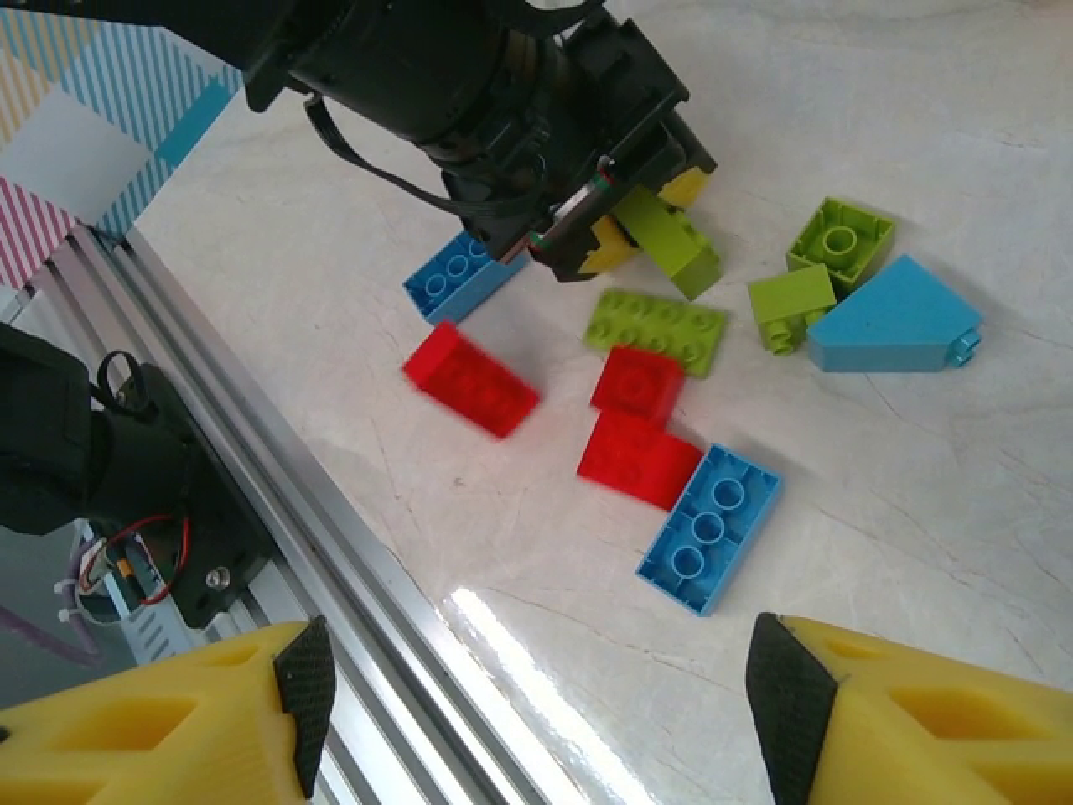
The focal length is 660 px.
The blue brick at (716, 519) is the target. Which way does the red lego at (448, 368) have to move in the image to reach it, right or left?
Right

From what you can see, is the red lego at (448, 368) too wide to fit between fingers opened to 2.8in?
Nope

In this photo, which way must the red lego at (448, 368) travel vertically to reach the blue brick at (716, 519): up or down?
Down

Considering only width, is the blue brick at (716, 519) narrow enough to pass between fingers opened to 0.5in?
Nope

